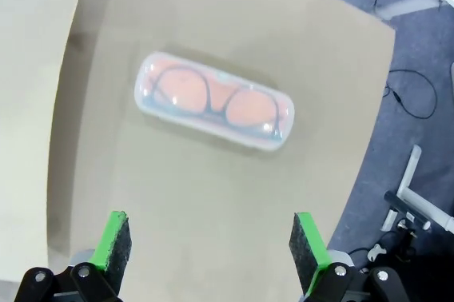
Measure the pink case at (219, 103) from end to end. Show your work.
True size ≈ 17.2 cm
Opposite edges: (136, 77), (292, 126)
Size in pixels = √((292 - 136)² + (126 - 77)²) = 164 px
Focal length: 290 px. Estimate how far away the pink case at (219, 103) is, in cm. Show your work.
Depth = focal length · true size / size in pixels = 290 · 17.2 / 164 = 30.4 cm
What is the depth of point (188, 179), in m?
0.324
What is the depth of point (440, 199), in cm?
130.5
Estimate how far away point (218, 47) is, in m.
0.291
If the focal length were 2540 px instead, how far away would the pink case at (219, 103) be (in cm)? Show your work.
Depth = focal length · true size / size in pixels = 2540 · 17.2 / 164 = 266.4 cm
